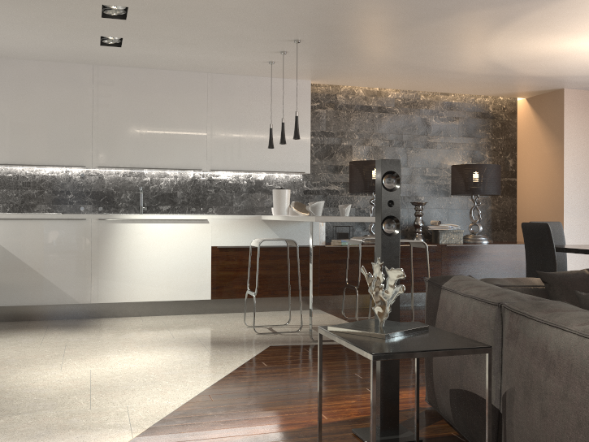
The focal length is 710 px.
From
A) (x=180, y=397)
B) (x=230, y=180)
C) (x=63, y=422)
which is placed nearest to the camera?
(x=63, y=422)

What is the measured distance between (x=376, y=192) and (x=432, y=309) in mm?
728

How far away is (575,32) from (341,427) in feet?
12.8

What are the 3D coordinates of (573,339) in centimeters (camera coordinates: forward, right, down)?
(216, 86, 36)

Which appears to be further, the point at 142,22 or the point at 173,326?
the point at 173,326

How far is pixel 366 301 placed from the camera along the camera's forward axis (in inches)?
306

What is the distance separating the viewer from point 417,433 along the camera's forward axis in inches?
119

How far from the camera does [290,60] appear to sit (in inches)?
271

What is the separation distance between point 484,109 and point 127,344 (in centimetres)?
546

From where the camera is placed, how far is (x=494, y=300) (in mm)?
2862

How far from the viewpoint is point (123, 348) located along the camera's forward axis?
5.45 meters

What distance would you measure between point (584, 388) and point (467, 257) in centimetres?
613

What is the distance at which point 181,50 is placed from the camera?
259 inches

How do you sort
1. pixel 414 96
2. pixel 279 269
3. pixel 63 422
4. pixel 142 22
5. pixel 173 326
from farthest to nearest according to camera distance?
1. pixel 414 96
2. pixel 279 269
3. pixel 173 326
4. pixel 142 22
5. pixel 63 422

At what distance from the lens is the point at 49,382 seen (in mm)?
4400

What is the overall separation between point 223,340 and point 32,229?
231 cm

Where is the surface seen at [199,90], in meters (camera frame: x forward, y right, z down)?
(7.57, -0.99, -1.37)

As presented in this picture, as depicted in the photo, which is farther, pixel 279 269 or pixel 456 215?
pixel 456 215

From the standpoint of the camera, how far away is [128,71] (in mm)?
7382

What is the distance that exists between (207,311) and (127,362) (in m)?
2.37

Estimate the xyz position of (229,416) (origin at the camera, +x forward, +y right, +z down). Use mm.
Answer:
(3637, -324, 980)

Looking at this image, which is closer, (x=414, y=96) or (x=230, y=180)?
(x=230, y=180)

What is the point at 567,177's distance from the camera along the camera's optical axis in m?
8.10
